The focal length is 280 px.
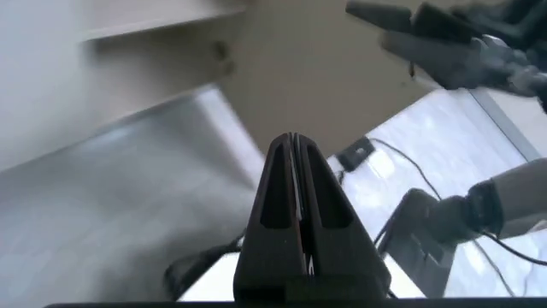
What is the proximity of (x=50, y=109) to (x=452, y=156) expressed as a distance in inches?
76.85

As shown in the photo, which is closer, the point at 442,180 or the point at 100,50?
the point at 100,50

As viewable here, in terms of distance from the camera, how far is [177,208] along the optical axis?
794mm

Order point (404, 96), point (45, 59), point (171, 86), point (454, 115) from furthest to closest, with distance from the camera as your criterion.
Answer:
point (454, 115) → point (171, 86) → point (404, 96) → point (45, 59)

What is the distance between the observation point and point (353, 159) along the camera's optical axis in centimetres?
112.1

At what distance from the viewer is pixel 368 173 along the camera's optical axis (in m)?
1.240

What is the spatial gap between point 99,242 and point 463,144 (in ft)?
6.934

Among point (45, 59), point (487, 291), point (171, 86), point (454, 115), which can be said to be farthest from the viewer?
point (454, 115)

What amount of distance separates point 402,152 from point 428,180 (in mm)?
224

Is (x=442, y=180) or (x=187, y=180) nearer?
(x=187, y=180)

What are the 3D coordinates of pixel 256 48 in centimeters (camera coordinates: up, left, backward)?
(27.0, 3.9, -69.3)

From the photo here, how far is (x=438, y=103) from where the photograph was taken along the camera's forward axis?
187.4 cm

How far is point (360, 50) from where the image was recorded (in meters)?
0.550

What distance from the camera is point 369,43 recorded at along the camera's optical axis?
0.532 m

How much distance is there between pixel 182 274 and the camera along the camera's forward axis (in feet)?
1.870

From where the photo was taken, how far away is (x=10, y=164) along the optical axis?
0.550 m

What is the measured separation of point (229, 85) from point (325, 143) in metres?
0.336

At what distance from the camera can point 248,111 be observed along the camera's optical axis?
0.845 meters

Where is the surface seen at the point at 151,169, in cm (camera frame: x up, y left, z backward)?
(-3.8, 34.6, -79.5)

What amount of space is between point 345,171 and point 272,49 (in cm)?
66.4

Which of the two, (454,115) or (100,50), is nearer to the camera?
(100,50)

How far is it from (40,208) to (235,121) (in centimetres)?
60.0

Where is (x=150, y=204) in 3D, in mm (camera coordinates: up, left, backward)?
(-130, 334, -761)
